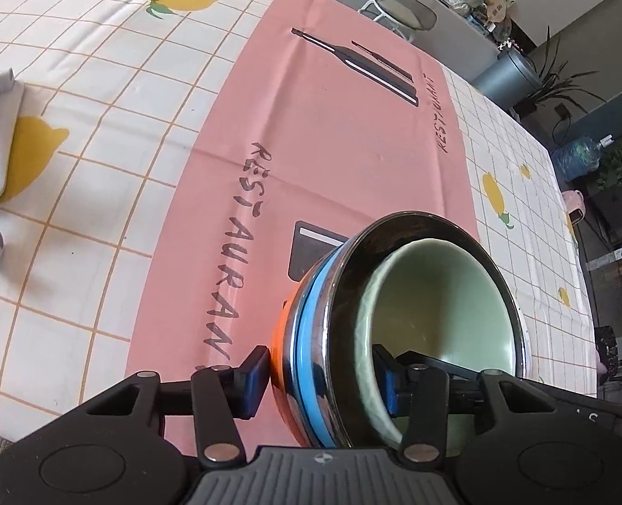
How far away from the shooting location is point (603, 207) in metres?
2.236

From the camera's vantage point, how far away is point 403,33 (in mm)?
1237

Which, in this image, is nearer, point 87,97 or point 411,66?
point 87,97

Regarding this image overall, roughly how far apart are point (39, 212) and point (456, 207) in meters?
0.370

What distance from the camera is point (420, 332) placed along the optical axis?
160 mm

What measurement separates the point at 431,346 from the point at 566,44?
2.370 meters

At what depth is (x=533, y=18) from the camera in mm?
1313

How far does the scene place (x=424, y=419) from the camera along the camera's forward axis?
0.067 metres

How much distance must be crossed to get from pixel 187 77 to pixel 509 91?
175.4 centimetres

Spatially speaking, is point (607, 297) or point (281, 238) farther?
point (607, 297)

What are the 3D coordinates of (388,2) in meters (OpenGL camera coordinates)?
(0.302, 1.024, -1.080)

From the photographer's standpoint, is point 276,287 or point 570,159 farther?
point 570,159

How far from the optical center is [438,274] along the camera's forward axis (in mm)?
157

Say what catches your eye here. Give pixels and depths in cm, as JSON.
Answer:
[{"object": "grey bin", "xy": [509, 76], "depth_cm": 133.4}, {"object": "checked tablecloth", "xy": [93, 83], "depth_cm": 19.5}, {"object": "stool", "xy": [393, 10], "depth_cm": 110.9}, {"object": "pink mat", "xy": [344, 142], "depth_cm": 29.1}]

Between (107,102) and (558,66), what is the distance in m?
2.413

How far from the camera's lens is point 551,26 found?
1.304m

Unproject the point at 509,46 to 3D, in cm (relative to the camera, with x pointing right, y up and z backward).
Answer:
(110.4, 119.7, -141.9)

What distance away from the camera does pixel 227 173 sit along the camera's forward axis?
223 mm
